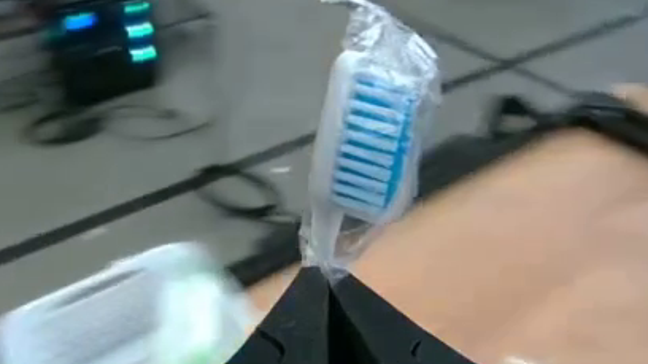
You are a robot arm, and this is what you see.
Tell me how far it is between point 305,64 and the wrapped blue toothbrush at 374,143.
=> Straight line: 2733 mm.
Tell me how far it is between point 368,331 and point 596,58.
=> Straight line: 3371 mm.
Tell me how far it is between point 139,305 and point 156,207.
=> Straight line: 1418 mm.
